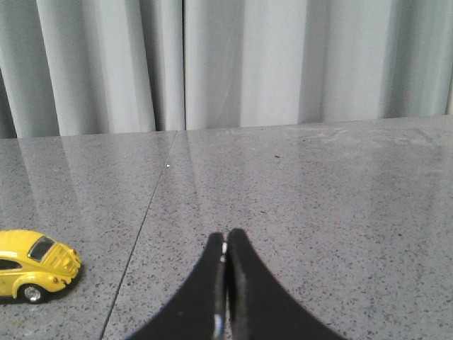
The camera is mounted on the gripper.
Taken left-right from the claw, the yellow beetle seen at column 38, row 265 is located 13.5 centimeters left.
The yellow beetle seen at column 38, row 265 lies ahead of the gripper tips, along the gripper axis, by 10.8 centimeters.
As shown by the wrist cam, the gripper reaches the yellow beetle seen at column 38, row 265 in aim by moving down.
